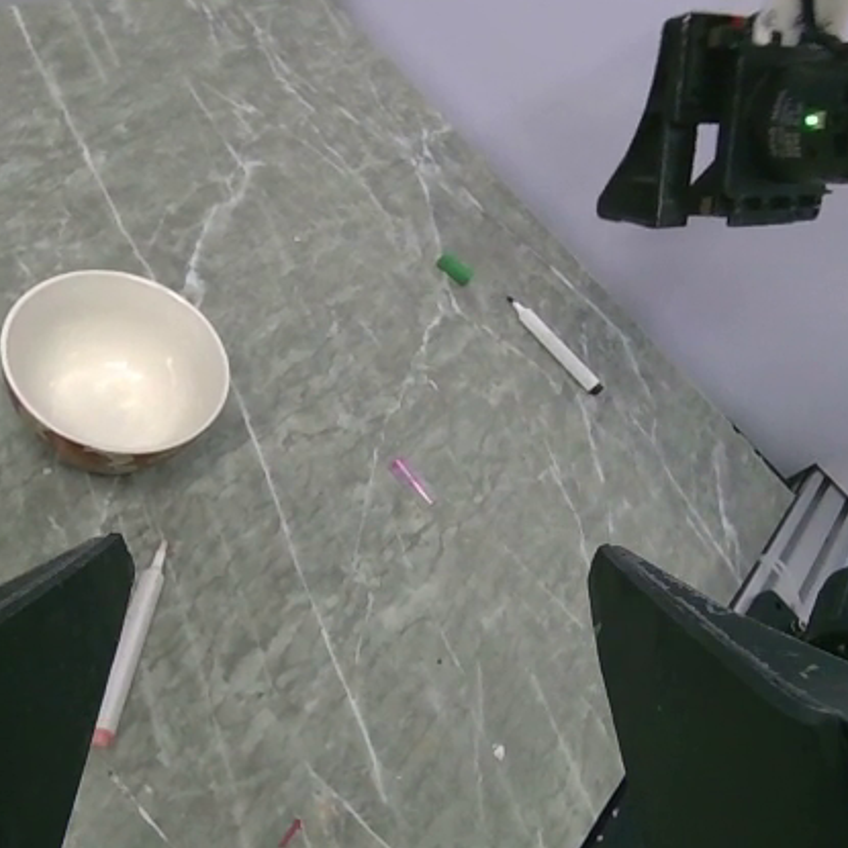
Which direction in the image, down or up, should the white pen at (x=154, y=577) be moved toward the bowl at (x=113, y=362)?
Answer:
up
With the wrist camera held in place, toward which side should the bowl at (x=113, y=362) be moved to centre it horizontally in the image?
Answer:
right
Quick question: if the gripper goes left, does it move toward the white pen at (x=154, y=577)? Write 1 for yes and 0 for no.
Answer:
1
